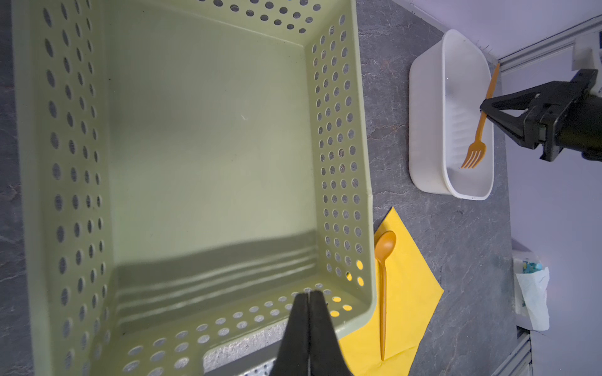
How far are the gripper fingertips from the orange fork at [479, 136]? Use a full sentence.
The separation between the fingertips and the orange fork at [479, 136] measures 402 millimeters.
